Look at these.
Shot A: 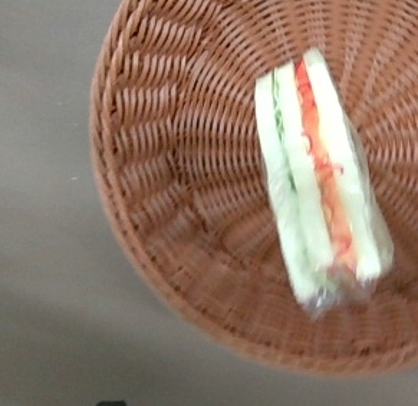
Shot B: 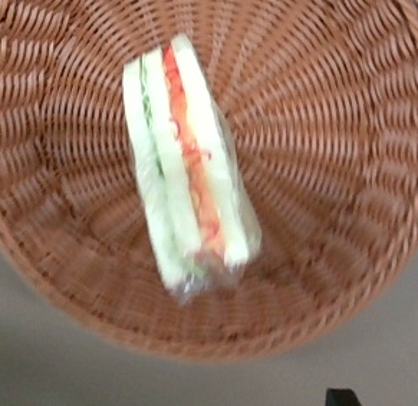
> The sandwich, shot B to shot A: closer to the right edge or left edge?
right edge
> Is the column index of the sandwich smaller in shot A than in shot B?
no
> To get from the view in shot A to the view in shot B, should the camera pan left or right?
right
